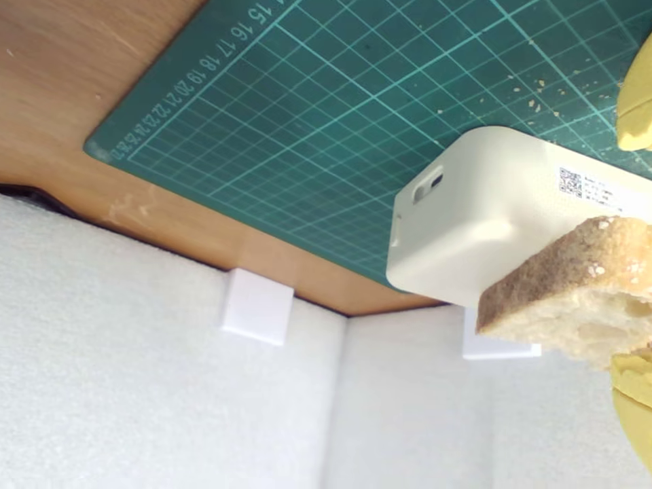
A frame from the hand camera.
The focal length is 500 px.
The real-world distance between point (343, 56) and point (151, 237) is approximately 0.32 m.
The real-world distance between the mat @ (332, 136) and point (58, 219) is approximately 0.28 m.
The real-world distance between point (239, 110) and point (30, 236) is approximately 0.26 m.
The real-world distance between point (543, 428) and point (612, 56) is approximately 0.30 m.
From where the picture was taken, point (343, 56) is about 0.23 m away.
